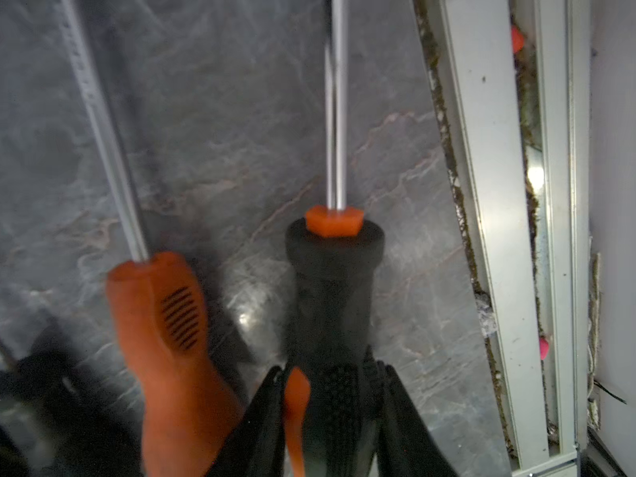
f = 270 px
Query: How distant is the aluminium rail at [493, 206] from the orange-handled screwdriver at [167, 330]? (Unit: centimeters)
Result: 12.1
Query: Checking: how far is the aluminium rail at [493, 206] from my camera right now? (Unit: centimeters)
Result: 10.7
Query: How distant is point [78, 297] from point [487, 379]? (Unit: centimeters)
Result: 15.9
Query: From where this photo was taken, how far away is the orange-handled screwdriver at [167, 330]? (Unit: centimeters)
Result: 6.9
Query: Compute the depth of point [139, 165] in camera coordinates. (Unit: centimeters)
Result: 7.2
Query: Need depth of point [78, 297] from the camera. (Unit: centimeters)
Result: 8.5
